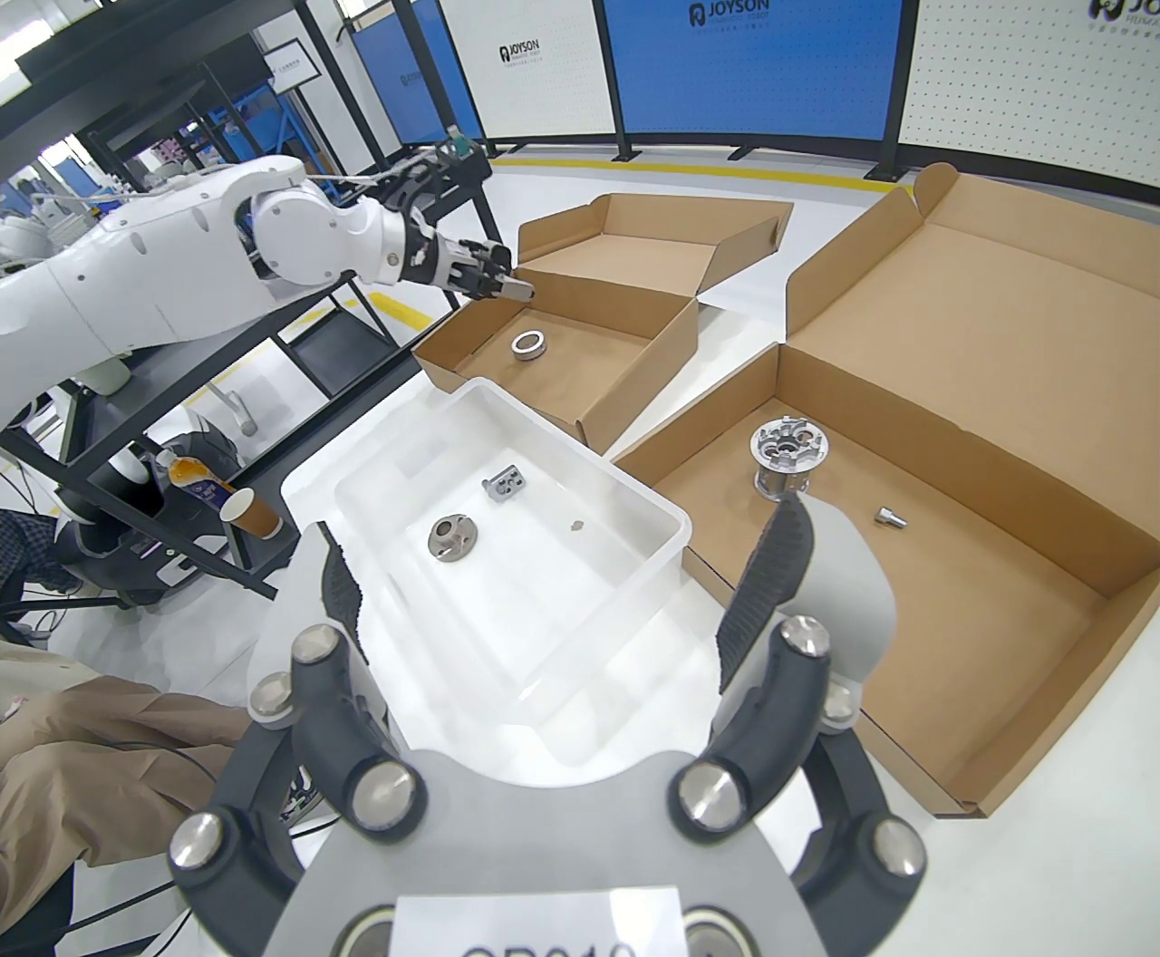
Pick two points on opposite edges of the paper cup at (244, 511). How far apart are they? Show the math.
Real size ≈ 11.3 cm
Edges: (230, 497), (271, 537)
Size in the image = √((271 − 230)² + (537 − 497)²) = 57 px
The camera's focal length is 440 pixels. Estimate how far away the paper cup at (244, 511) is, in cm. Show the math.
Distance from the camera = focal length × real size ÷ size in the image = 440 × 11.3 ÷ 57 = 87.2 cm
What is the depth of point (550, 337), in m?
0.638
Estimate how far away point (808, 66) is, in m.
1.493
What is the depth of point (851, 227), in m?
0.381
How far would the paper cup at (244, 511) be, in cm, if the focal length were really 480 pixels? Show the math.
Distance from the camera = focal length × real size ÷ size in the image = 480 × 11.3 ÷ 57 = 95.2 cm
